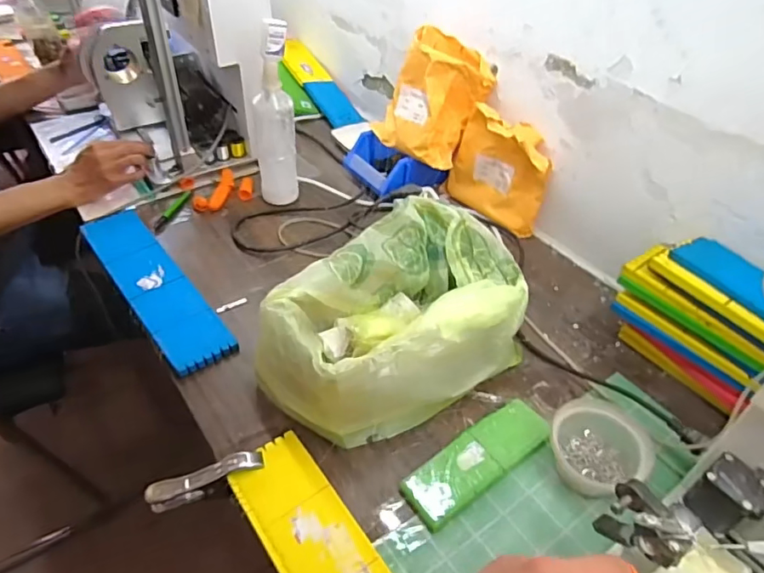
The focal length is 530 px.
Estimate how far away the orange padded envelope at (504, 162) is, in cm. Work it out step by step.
Edges: (457, 146), (546, 190)
Actual size ≈ 15.9 cm
Size in pixels = √((546 − 457)² + (190 − 146)²) = 99 px
Distance from the camera = focal length × actual size ÷ size in pixels = 530 × 15.9 ÷ 99 = 85.1 cm
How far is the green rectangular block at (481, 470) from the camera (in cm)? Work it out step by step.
Edges: (413, 510), (534, 411)
Actual size ≈ 16.8 cm
Size in pixels = √((534 − 413)² + (510 − 411)²) = 156 px
Distance from the camera = focal length × actual size ÷ size in pixels = 530 × 16.8 ÷ 156 = 57.1 cm
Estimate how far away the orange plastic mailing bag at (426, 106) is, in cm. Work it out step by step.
Edges: (459, 41), (406, 154)
Actual size ≈ 20.4 cm
Size in pixels = √((459 − 406)² + (154 − 41)²) = 125 px
Distance from the camera = focal length × actual size ÷ size in pixels = 530 × 20.4 ÷ 125 = 86.5 cm
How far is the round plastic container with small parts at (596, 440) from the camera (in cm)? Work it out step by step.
Edges: (551, 446), (654, 446)
Actual size ≈ 10.9 cm
Size in pixels = 654 − 551 = 103 px
Distance from the camera = focal length × actual size ÷ size in pixels = 530 × 10.9 ÷ 103 = 56.1 cm
